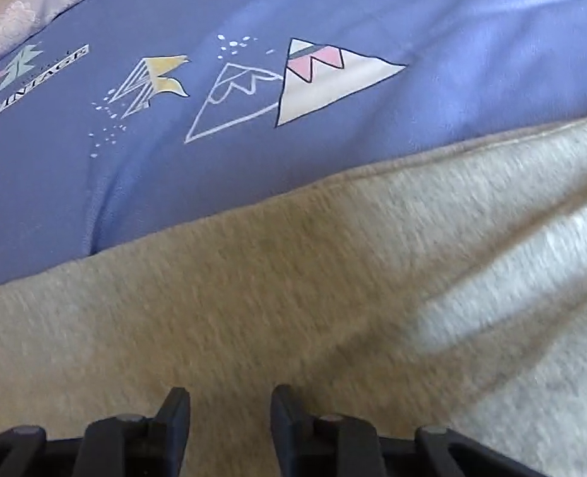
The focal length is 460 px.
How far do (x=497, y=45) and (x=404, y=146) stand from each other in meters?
0.119

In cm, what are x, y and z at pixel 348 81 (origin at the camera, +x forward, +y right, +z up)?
(30.1, 3.9, 10.4)

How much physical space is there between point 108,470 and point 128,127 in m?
0.335

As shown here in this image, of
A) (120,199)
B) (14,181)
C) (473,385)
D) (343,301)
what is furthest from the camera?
(14,181)

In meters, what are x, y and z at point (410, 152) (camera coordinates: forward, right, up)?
(0.238, 0.061, 0.045)

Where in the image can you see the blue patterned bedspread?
(35, 197)

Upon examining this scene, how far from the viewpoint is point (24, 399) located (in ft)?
0.632

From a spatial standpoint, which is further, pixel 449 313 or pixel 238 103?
pixel 238 103

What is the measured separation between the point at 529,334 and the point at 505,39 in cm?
21.6

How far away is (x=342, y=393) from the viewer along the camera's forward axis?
0.160 m

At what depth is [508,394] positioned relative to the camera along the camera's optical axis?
0.148 metres

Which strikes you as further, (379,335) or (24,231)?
(24,231)

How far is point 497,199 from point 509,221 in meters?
0.013

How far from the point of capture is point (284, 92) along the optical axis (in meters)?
0.316

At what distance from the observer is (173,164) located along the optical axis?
30.1 centimetres

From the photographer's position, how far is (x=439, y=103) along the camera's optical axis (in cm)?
25.6

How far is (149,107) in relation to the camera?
0.358 m

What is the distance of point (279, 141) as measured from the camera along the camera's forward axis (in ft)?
0.931
